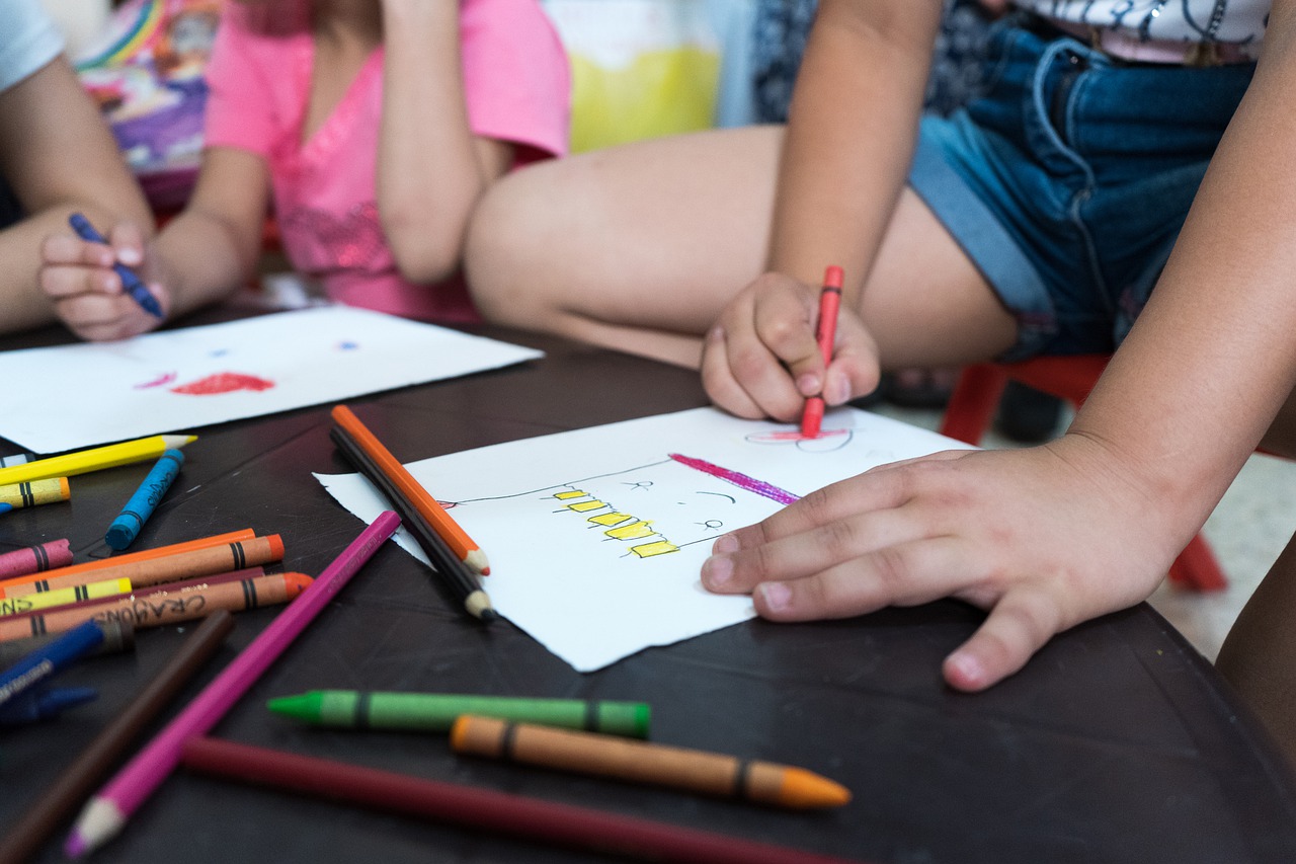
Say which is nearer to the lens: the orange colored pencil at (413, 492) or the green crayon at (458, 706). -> green crayon
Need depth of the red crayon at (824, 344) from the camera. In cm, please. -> 55.5
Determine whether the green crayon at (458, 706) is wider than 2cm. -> no
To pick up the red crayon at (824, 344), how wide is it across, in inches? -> 0.3
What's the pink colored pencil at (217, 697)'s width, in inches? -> 0.3
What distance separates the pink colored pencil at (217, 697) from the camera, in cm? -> 32.4
